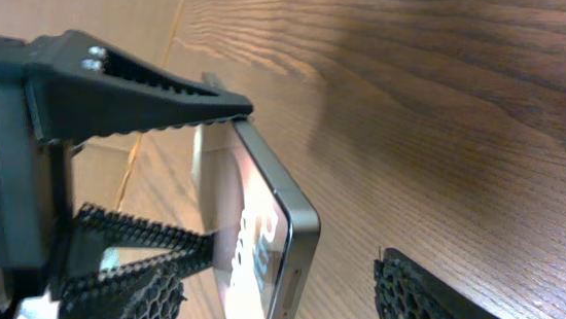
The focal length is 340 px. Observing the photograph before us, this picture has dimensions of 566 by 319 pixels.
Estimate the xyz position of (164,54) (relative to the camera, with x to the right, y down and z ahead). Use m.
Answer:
(-0.245, -0.216, 0.674)

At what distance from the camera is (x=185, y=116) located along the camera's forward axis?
119 mm

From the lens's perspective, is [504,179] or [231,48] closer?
[504,179]

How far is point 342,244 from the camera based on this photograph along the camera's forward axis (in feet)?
0.755

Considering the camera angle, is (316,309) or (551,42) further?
(316,309)

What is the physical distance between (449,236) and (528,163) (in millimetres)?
50

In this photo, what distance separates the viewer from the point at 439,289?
0.236 ft

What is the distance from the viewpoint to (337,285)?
0.226 metres

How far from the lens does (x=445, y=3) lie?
20.7 centimetres

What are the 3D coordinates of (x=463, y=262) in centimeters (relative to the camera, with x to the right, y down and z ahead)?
(8.9, 5.1, 16.9)

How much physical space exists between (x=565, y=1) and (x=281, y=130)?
0.671ft

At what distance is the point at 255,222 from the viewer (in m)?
0.104

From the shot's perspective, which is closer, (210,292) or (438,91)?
(438,91)

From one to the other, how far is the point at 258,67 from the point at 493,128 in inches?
9.91

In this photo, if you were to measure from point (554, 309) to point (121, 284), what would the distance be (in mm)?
183

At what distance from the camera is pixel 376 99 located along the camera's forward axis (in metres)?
0.233

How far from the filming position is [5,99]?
0.303 feet

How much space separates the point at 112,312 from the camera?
0.067 m

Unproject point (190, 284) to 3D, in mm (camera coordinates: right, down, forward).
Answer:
(-110, 149, 390)

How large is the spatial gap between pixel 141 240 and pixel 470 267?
165 mm

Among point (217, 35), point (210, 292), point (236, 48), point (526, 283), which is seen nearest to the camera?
point (526, 283)

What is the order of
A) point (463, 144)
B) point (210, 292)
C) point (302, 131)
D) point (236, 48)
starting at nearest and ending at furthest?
point (463, 144), point (302, 131), point (210, 292), point (236, 48)

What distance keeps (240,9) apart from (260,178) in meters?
0.399
